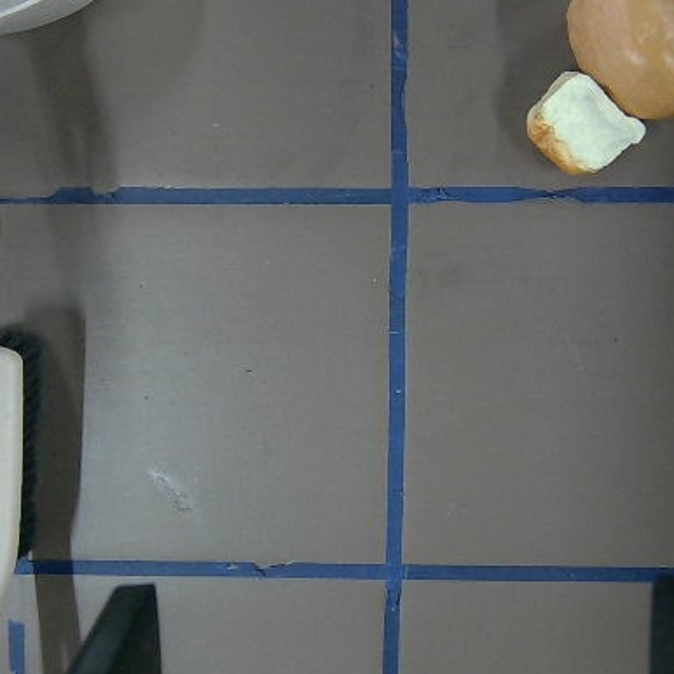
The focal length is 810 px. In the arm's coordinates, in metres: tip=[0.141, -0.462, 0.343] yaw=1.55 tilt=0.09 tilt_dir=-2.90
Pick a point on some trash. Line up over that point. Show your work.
Trash: at (636, 39)
Spot straight below the gripper: (374, 386)
Offset right in the image ~ 0.145 m
Offset up in the image ~ 0.193 m
Image right, in the arm's axes = (cos(yaw), sin(yaw)) = (cos(1.55), sin(1.55)) = (0.021, 1.000)
Image up, in the arm's axes = (-sin(yaw), cos(yaw)) = (-1.000, 0.021)
Move = offset right * image right + offset up * image up = 0.145 * (0.021, 1.000) + 0.193 * (-1.000, 0.021) = (-0.190, 0.149) m
Goal = tip + move = (0.141, -0.462) + (-0.190, 0.149) = (-0.049, -0.313) m
Distance to move = sqrt((-0.190)**2 + 0.149**2) = 0.241 m
Lined up before the move (within 0.02 m)? 0.241 >= 0.02, so no
